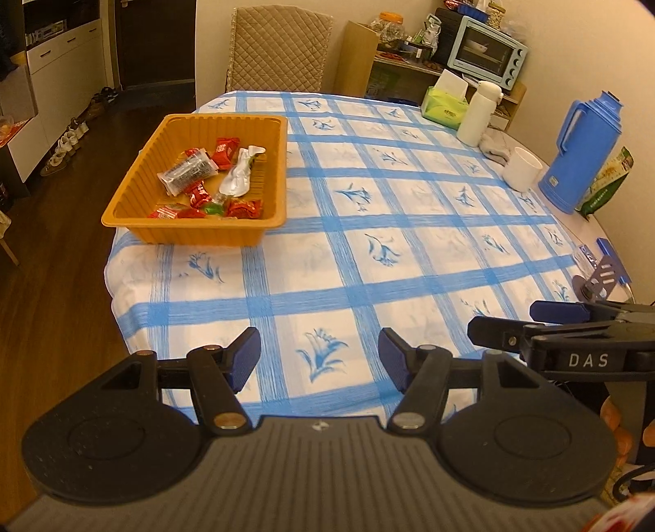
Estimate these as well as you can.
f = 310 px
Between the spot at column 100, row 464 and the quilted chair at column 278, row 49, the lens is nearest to the spot at column 100, row 464.
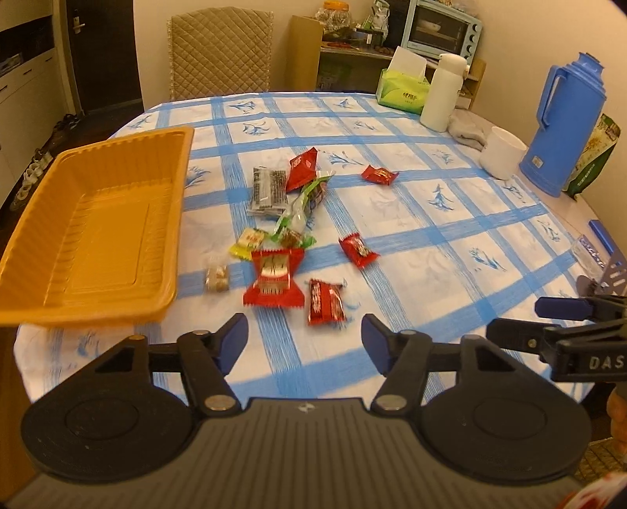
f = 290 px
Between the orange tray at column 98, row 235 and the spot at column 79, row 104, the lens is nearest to the orange tray at column 98, row 235.
